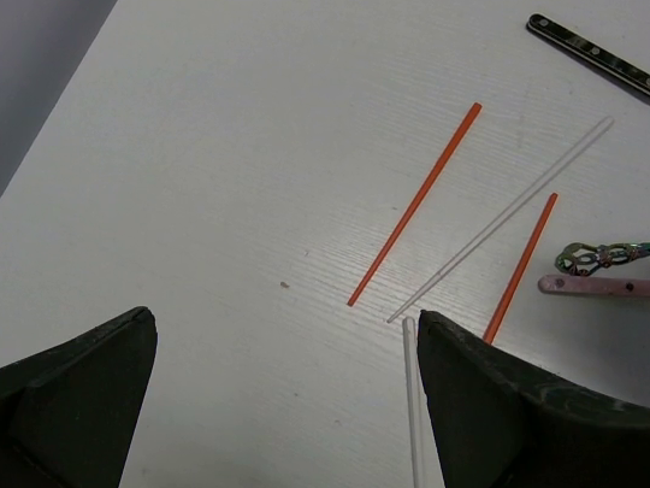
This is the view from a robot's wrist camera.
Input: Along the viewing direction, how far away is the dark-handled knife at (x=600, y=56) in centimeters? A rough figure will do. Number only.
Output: 38
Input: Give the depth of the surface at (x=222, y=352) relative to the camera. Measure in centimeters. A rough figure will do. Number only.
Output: 34
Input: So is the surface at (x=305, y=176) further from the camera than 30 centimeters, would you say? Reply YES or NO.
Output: YES
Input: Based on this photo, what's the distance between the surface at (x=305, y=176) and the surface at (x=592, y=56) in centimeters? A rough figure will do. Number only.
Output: 24
